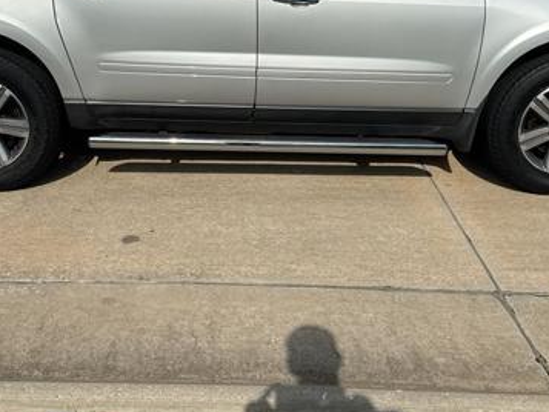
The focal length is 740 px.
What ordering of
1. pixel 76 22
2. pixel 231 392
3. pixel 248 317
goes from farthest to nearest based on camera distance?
pixel 76 22 > pixel 248 317 > pixel 231 392

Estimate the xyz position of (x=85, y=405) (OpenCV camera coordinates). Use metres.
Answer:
(-0.66, 0.69, 2.60)

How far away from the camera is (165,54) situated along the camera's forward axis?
4007 millimetres

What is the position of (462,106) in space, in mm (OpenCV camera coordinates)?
(1062, -565, 4223)

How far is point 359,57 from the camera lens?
4.05 meters

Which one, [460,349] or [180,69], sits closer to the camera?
[460,349]

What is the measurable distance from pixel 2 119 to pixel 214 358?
2.16 m

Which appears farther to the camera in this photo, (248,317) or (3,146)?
(3,146)

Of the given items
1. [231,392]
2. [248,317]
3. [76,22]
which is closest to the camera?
[231,392]

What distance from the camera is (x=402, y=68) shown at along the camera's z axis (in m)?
4.09

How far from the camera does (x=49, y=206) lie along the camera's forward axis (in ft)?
13.7

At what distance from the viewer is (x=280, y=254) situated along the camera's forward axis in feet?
12.2

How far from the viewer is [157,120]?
13.9 ft

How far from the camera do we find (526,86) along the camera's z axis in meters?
4.19

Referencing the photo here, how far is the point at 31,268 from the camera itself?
11.4ft

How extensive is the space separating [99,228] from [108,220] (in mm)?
104

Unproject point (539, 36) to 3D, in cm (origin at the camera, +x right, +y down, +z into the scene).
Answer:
(144, -93, 405)

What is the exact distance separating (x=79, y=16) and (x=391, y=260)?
2085mm

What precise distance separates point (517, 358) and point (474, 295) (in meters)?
0.48

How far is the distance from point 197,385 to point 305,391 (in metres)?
0.38

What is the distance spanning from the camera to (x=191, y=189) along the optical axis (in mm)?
4456

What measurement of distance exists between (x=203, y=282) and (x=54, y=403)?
99 centimetres

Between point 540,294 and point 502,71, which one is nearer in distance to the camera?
point 540,294
